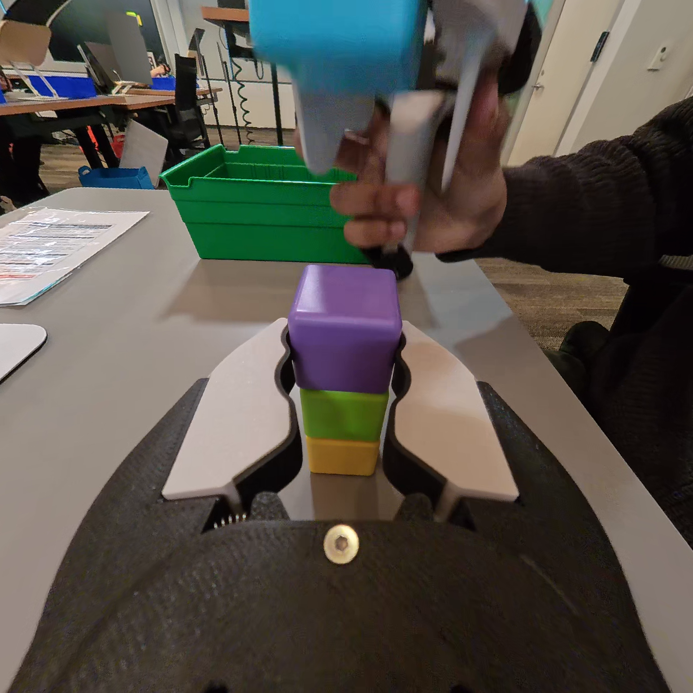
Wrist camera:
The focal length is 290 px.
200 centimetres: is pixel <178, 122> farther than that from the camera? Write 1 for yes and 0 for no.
1
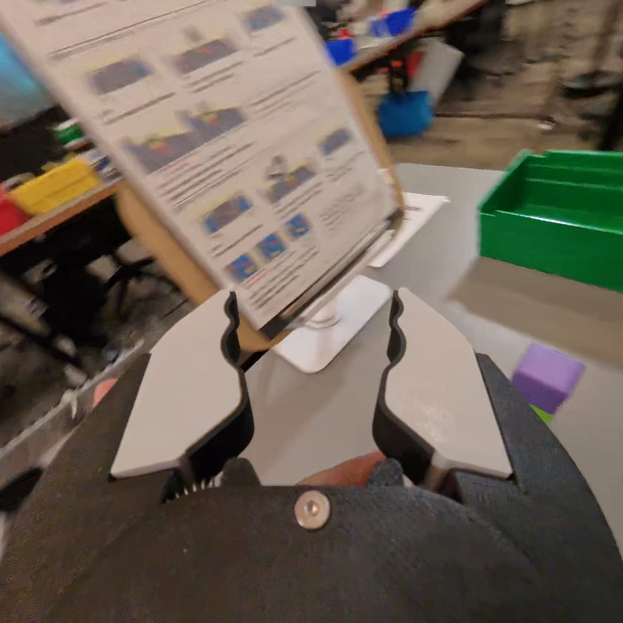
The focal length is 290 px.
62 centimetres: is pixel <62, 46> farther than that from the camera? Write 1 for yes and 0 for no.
0
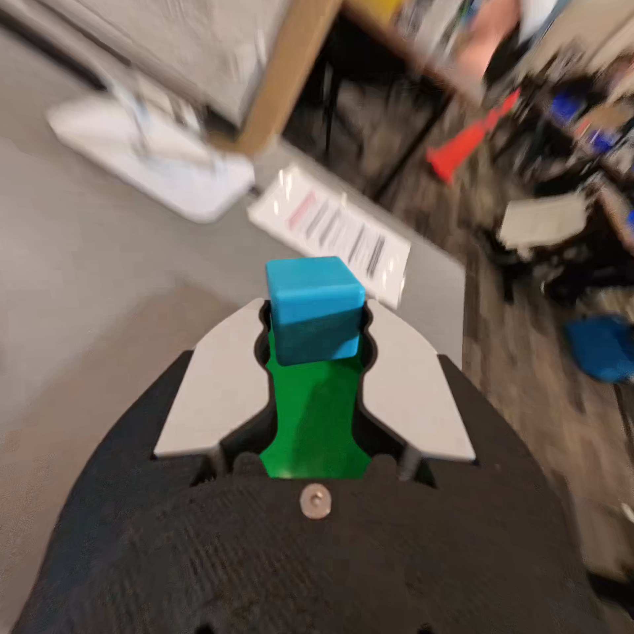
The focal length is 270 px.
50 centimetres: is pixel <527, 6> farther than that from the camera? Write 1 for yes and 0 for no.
1
